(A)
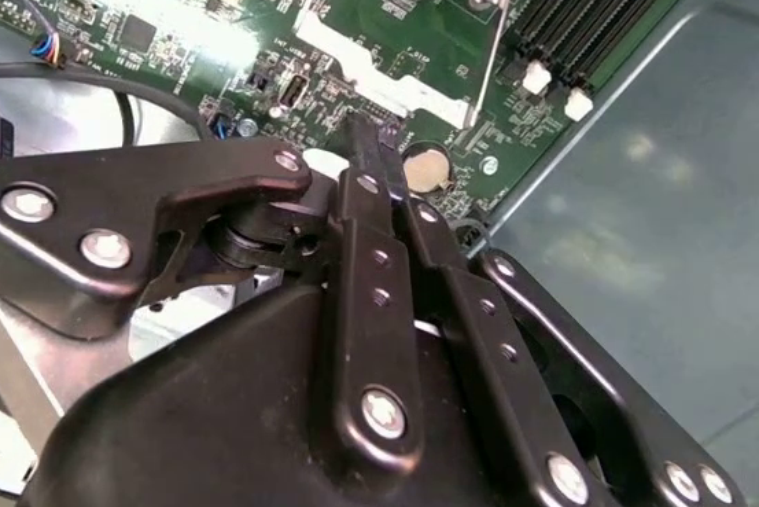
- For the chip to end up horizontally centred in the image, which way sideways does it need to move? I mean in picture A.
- Right
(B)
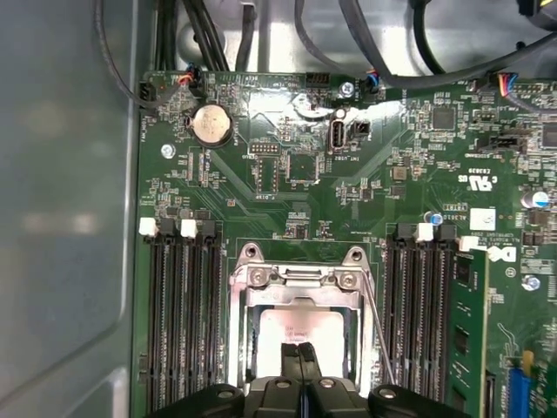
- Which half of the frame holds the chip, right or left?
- Right
